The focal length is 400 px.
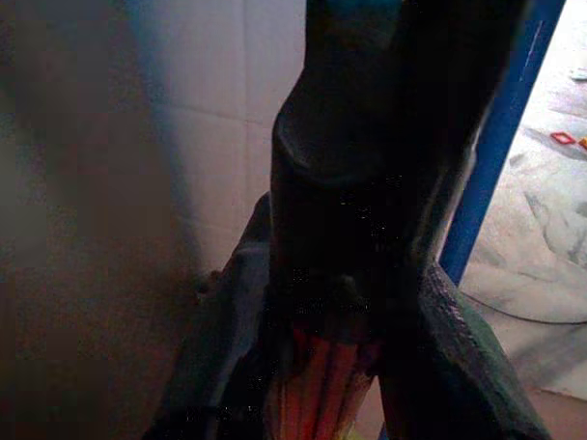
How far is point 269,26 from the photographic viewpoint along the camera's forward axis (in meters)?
0.407

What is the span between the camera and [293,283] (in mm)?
66

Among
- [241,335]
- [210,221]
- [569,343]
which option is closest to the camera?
[241,335]

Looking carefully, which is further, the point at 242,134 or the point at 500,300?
the point at 500,300

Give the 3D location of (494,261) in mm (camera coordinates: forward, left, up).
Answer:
(954, -498, -102)

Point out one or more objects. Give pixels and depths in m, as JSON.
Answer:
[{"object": "red handle", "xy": [322, 390], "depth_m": 0.080}]

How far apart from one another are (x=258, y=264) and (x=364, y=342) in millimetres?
24

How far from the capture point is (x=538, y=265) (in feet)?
3.118

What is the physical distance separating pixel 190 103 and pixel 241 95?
0.074 m

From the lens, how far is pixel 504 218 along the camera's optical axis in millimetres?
1048

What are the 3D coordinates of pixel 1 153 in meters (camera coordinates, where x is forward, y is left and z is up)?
(0.259, 0.195, 0.044)

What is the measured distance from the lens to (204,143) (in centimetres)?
54.1

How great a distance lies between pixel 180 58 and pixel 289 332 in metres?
0.459

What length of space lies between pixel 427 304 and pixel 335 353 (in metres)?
0.019

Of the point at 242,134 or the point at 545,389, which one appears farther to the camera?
the point at 545,389

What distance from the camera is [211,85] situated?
473 millimetres

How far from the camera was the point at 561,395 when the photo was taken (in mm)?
763

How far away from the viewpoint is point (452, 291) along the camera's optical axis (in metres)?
0.069
